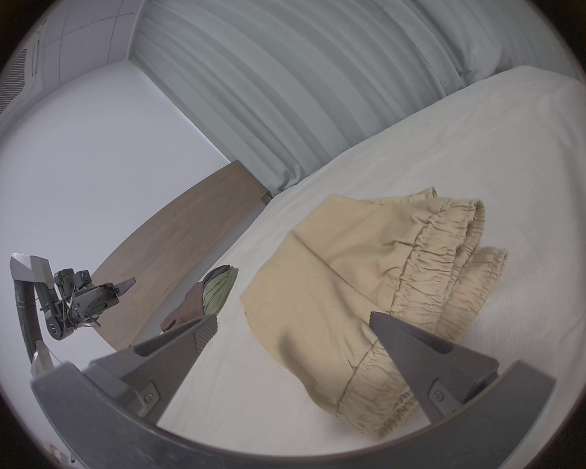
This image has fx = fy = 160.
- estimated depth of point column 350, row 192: 14.4 inches
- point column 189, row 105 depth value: 39.3 inches
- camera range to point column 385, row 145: 18.4 inches
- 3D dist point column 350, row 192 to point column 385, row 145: 11.3 inches
